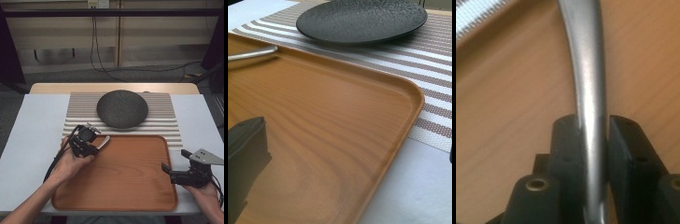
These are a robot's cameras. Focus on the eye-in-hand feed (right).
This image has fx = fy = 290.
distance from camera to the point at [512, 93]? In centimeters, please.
~13.0 centimeters
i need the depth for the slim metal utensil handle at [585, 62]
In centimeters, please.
~10.0 centimeters
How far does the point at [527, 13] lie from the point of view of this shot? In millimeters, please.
~136 millimeters
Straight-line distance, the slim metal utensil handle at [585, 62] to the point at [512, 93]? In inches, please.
~1.7 inches
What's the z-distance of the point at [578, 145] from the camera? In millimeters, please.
~83 millimeters
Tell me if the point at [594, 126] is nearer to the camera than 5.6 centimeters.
Nope
